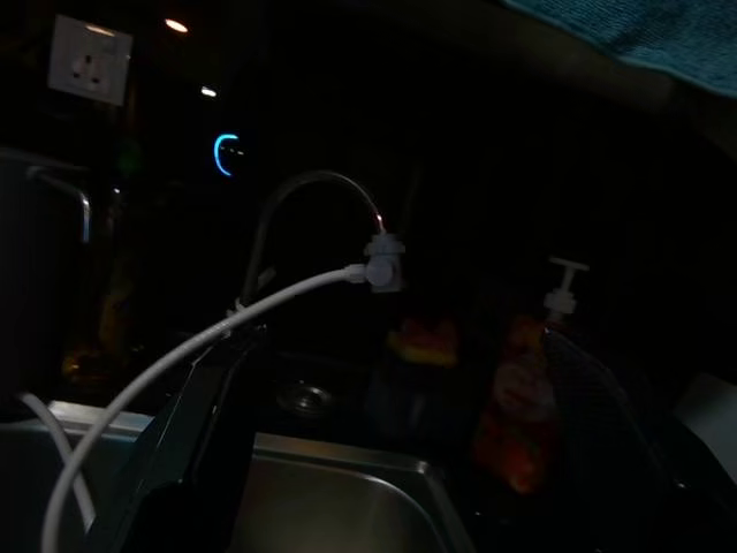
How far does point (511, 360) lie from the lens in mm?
529

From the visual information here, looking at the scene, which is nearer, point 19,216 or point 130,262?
point 19,216

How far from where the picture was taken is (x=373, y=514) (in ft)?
1.717

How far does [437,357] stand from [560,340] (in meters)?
0.480

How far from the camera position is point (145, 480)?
0.199 ft

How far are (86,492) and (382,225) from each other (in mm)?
402

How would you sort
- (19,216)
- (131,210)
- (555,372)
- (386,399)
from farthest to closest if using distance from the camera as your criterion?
(386,399), (131,210), (19,216), (555,372)

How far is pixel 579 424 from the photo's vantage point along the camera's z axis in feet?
0.285

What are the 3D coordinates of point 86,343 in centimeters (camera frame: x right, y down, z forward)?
(-31.0, 8.5, 50.9)

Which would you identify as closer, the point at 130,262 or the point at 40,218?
the point at 40,218

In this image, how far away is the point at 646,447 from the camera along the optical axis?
0.228 feet

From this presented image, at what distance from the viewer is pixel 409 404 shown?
0.590 meters

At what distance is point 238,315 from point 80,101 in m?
0.333

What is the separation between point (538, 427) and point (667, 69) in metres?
0.369

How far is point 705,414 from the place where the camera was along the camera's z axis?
50.9 centimetres

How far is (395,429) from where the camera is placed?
0.594 meters

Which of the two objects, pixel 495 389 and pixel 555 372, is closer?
pixel 555 372

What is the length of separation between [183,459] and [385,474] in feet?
1.756

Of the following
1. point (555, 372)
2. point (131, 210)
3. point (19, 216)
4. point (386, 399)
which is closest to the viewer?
point (555, 372)

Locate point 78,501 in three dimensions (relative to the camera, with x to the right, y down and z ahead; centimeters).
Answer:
(-28.9, 23.4, 46.1)

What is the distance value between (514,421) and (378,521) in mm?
189

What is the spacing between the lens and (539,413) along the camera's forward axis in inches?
19.76

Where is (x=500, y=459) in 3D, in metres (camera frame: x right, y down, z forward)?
(0.150, 0.219, 0.528)
